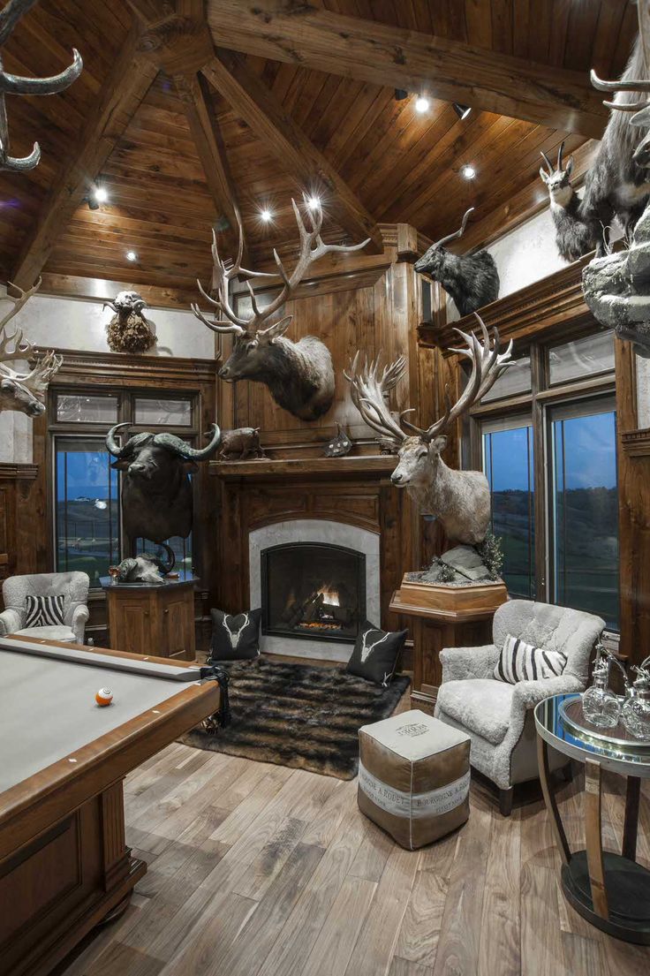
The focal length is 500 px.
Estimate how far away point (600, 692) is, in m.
1.98
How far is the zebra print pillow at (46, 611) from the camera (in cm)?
437.1
